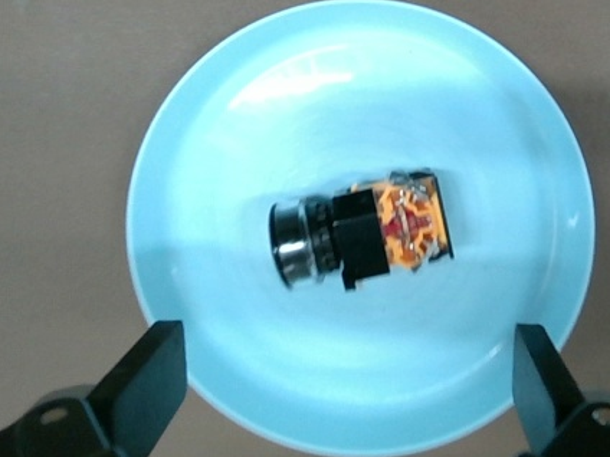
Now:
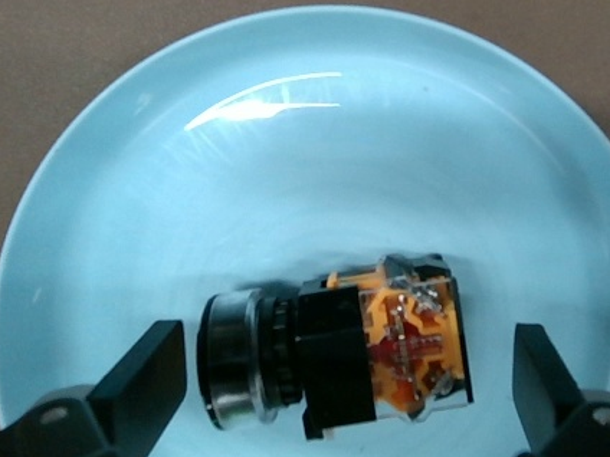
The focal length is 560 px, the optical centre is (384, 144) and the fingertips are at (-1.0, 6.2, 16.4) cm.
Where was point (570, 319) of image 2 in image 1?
[522, 211]
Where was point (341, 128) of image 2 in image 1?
[354, 84]
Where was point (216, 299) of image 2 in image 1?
[277, 206]
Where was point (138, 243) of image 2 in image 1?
[218, 174]
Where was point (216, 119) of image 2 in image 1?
[265, 85]
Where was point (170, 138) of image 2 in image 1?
[234, 100]
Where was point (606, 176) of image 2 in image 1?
[549, 120]
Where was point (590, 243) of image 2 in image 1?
[536, 163]
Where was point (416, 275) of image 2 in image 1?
[410, 177]
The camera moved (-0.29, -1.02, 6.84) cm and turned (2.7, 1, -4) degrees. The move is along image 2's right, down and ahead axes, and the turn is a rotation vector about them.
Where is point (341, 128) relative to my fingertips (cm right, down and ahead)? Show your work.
Match in image 1: (354, 84)
Lens distortion: small
Without the rotation = (354, 84) rotated by (-2.7, -1, 4) degrees = (348, 108)
Parallax in y = 108 - 128 = -20 px
Pixels from centre = 108 - 144 = -36 px
Depth = (focal length * move down - pixels from centre * move ahead) / parallax = (560 * (-1.02) - (-36) * 6.84) / (-20) = (-571.2 - (-246.24)) / (-20) = -324.96 / (-20) = 16.2 cm
Right of the camera = (x - centre x) * depth / focal length = (341 - 384) * 16.2 / 560 = -1.2 cm
Down from the camera = (y - centre y) * depth / focal length = (128 - 144) * 16.2 / 560 = -0.5 cm
Offset = (right, down, depth) - fingertips = (-1.2, -0.5, 16.2) - (-1.0, 6.2, 16.4) = (-0.2, -6.7, -0.2) cm
Would the fingertips close on that exact spot? no
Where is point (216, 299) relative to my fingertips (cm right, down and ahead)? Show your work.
Match in image 1: (277, 206)
Lens distortion: small
Without the rotation = (277, 206) rotated by (-2.7, -1, 4) degrees = (261, 225)
Parallax in y = 225 - 299 = -74 px
Pixels from centre = 225 - 144 = 81 px
Depth = (focal length * move down - pixels from centre * move ahead) / parallax = (560 * (-1.02) - 81 * 6.84) / (-74) = (-571.2 - 554.04) / (-74) = -1125.24 / (-74) = 15.2 cm
Right of the camera = (x - centre x) * depth / focal length = (216 - 384) * 15.2 / 560 = -4.6 cm
Down from the camera = (y - centre y) * depth / focal length = (299 - 144) * 15.2 / 560 = 4.2 cm
Offset = (right, down, depth) - fingertips = (-4.6, 4.2, 15.2) - (-1.0, 6.2, 16.4) = (-3.6, -2.0, -1.2) cm
Would the fingertips close on that exact spot? no
